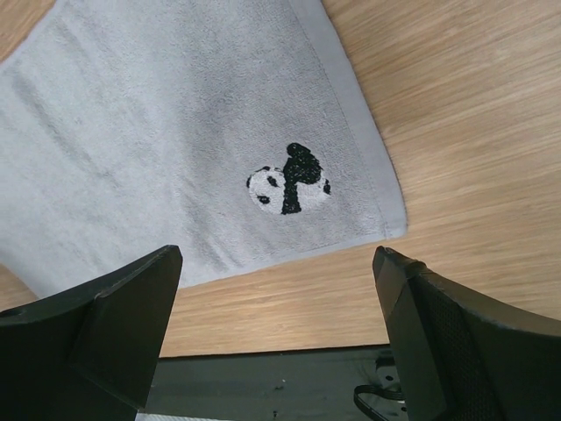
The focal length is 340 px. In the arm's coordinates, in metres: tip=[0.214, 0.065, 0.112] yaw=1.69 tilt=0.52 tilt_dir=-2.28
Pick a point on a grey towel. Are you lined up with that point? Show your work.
Grey towel: at (203, 126)
Spot straight below the gripper: (332, 170)
Gap right in the picture ≈ -0.097 m
Gap up in the picture ≈ 0.022 m
Picture right, in the arm's axes = (cos(yaw), sin(yaw)) = (cos(1.69), sin(1.69)) = (-0.119, 0.993)
Picture up, in the arm's axes = (-sin(yaw), cos(yaw)) = (-0.993, -0.119)
Move = gap right × picture right + gap up × picture up = -0.097 × (-0.119, 0.993) + 0.022 × (-0.993, -0.119) = (-0.010, -0.099) m
New position = tip + move = (0.214, 0.065) + (-0.010, -0.099) = (0.204, -0.034) m
Distance to move = √((-0.010)² + (-0.099)²) = 0.100 m
Lined up (within 0.02 m)? 0.100 ≥ 0.02, so no
